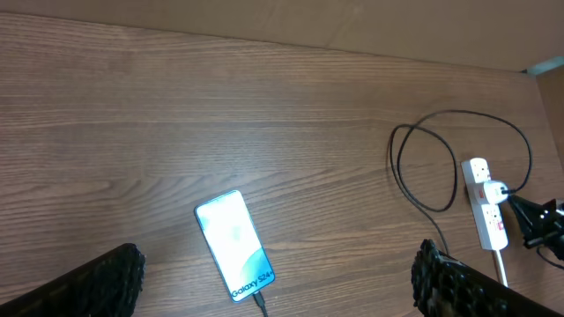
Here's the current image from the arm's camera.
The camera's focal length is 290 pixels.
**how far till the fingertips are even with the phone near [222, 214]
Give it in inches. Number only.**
11.6

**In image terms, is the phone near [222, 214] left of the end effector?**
yes

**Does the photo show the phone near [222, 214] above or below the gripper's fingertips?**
above

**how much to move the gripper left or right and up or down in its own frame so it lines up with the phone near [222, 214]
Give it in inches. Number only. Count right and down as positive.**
-3.7, 8.0

